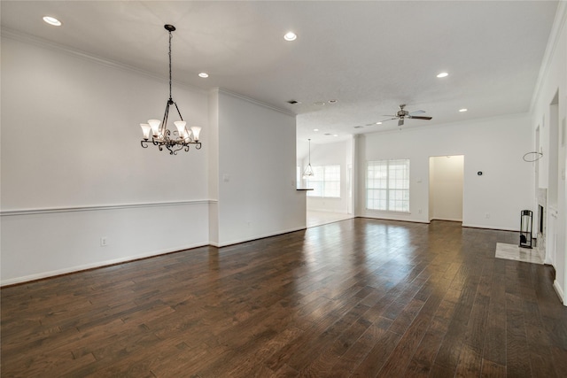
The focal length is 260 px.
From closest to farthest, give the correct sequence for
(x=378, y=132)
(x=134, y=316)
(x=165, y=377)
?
(x=165, y=377), (x=134, y=316), (x=378, y=132)

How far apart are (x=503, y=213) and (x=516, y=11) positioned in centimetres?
598

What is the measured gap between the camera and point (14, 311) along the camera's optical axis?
100 inches

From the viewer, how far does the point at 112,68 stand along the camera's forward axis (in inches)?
153

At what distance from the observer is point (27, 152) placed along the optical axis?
127 inches

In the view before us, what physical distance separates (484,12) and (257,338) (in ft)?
12.6

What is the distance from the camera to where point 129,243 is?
4133mm

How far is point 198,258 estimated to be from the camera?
4281mm

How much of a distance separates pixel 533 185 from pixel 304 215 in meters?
5.45

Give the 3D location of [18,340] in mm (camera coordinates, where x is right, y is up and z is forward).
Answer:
(-2133, -1218, 2090)

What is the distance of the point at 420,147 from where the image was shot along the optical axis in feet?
26.9

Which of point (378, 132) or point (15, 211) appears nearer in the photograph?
point (15, 211)

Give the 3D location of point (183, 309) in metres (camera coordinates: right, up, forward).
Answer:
(-0.99, -1.20, 2.59)

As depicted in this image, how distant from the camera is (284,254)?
4.55 m

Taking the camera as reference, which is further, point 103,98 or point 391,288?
point 103,98

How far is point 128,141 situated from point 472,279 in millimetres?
5288

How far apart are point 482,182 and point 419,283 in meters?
5.64

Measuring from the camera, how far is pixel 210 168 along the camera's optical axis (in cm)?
514

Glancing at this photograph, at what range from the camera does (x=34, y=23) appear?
2.96 m

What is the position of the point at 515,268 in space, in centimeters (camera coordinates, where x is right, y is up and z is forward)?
(337, -116, 378)

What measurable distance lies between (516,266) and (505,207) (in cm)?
390

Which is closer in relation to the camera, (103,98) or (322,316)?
(322,316)

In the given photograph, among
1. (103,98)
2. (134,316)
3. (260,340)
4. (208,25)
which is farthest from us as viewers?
(103,98)
